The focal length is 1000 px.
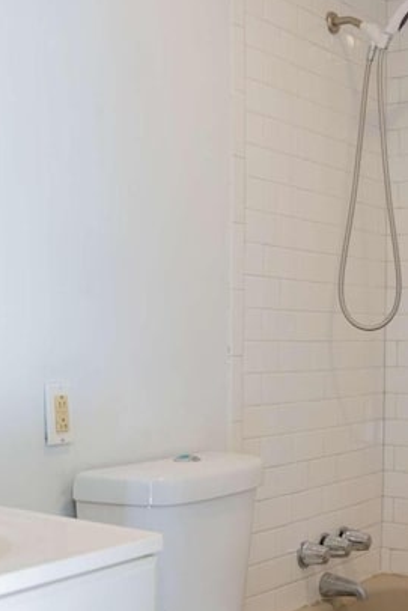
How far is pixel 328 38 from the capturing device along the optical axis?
2.91m

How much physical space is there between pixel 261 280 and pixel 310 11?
31.7 inches

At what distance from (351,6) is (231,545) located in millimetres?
1751

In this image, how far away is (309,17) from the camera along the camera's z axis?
2.83 metres

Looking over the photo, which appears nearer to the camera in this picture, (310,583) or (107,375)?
(107,375)

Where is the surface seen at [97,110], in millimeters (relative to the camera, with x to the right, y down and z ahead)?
(-221, -401, 2110)

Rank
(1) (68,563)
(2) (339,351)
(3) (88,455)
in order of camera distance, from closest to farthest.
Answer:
1. (1) (68,563)
2. (3) (88,455)
3. (2) (339,351)

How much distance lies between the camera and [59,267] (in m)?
1.99

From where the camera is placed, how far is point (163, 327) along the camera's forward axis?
2263mm

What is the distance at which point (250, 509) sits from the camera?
207 cm

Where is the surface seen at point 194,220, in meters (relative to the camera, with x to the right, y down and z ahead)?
(-0.02, -0.20, 2.37)

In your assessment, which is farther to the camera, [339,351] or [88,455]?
[339,351]

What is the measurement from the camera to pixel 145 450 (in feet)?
7.19

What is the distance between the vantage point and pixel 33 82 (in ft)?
6.40

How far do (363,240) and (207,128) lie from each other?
838mm

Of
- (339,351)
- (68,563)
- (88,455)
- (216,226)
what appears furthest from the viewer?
(339,351)

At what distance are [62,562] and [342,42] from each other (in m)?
2.10

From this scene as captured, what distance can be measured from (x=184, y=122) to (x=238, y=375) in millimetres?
625

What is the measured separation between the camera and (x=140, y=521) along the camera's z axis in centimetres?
190

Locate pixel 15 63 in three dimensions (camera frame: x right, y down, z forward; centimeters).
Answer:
(-35, -45, 191)

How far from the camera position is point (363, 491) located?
9.96 feet

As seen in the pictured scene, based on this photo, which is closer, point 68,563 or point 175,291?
point 68,563

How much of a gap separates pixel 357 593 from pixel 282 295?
822 mm
